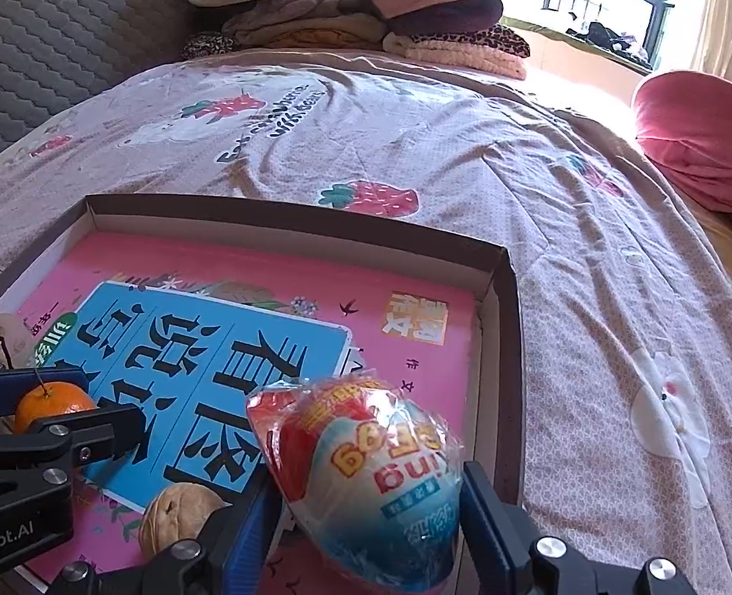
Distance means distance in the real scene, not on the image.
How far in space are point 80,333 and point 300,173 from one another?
8.34 inches

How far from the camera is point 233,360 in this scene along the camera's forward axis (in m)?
0.175

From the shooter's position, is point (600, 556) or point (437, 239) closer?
point (600, 556)

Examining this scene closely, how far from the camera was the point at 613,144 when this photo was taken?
446 mm

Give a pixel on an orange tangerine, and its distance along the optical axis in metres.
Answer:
[51, 406], 0.109 metres

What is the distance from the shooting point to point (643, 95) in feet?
1.738

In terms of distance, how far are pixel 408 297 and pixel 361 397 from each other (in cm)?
11.6

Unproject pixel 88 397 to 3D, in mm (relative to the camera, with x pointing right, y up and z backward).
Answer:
(-113, -35, -127)

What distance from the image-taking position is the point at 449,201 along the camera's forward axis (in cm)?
30.3

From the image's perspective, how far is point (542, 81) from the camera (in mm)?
946

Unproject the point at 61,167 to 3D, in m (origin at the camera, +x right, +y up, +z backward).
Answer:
(-0.354, 0.174, -0.349)

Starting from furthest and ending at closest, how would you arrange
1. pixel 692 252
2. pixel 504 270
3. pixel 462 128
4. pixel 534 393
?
pixel 462 128 → pixel 692 252 → pixel 504 270 → pixel 534 393

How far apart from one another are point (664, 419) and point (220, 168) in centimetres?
37.1

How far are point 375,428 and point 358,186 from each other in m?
0.248

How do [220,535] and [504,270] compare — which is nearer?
[220,535]

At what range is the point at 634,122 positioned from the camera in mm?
568

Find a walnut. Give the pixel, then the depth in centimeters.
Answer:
[177, 516], 9.6 centimeters

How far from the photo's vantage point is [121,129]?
0.417 metres

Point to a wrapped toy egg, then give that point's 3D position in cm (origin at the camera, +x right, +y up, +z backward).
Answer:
[374, 481], at (0.2, -4.3, -8.7)

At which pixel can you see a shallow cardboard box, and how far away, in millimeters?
(509,332), 170 millimeters

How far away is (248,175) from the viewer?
12.17 inches
